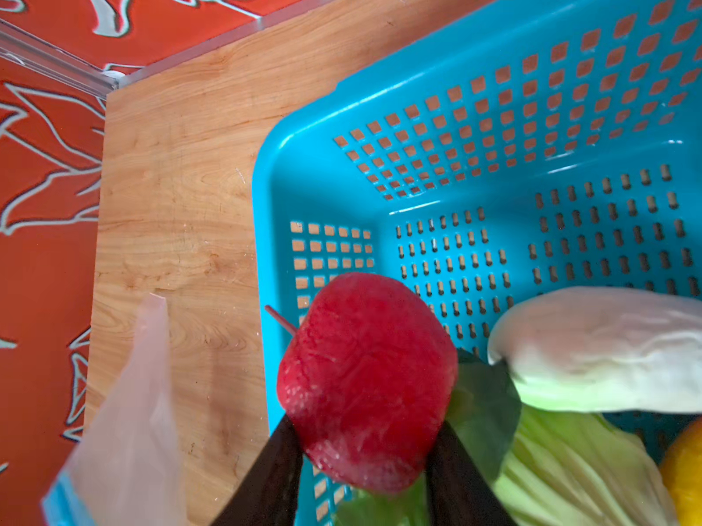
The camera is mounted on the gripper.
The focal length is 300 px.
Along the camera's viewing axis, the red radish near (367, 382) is 2.8 in out.
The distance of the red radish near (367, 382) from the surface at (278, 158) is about 5.3 in.
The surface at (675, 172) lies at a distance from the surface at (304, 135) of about 8.1 in.
